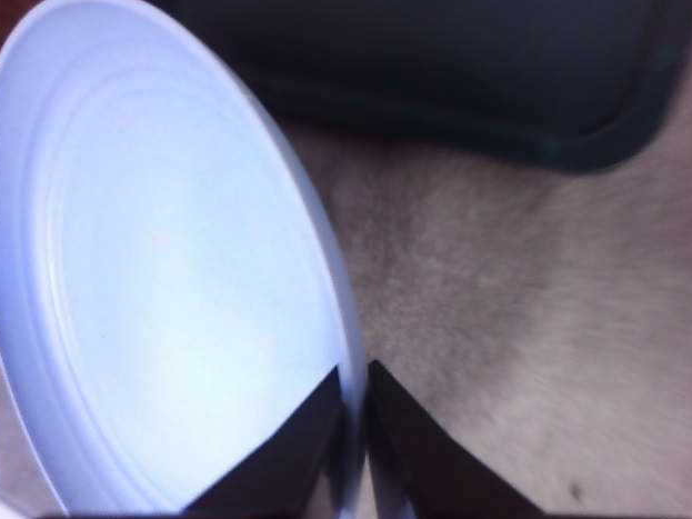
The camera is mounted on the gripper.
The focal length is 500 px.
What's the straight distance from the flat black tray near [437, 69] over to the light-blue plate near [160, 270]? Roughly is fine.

12 cm

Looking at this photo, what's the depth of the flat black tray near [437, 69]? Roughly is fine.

18 cm

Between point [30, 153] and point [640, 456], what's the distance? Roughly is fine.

24 cm

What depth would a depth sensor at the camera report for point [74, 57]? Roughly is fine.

15 cm

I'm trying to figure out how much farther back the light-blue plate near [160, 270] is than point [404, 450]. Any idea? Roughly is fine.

10 cm

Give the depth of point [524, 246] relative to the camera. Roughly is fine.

18 cm

